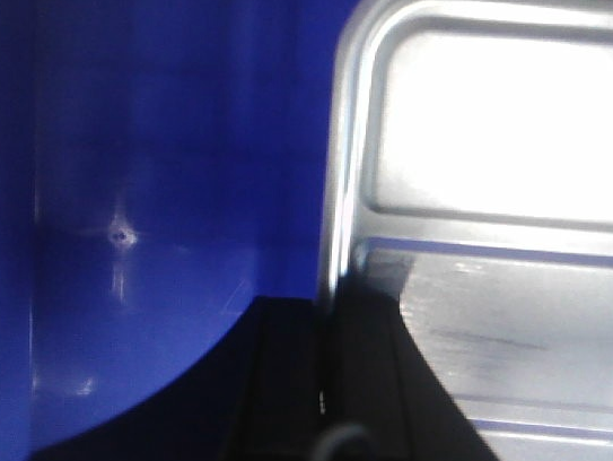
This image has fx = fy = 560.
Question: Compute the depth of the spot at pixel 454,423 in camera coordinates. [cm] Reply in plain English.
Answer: Relative to the camera, the spot at pixel 454,423 sits at a depth of 7.8 centimetres.

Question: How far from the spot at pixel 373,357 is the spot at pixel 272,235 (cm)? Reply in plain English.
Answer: The straight-line distance between the spot at pixel 272,235 and the spot at pixel 373,357 is 13.5 centimetres.

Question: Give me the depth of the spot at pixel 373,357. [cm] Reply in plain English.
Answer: From where the picture was taken, the spot at pixel 373,357 is about 9.3 centimetres away.

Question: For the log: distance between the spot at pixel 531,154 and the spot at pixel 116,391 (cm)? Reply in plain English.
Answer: The real-world distance between the spot at pixel 531,154 and the spot at pixel 116,391 is approximately 19.7 centimetres.

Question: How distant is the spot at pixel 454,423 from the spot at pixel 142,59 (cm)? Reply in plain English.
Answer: The segment joining the spot at pixel 142,59 and the spot at pixel 454,423 has a length of 18.5 centimetres.

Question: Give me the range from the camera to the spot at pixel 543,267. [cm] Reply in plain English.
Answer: From where the picture was taken, the spot at pixel 543,267 is about 12.8 centimetres away.

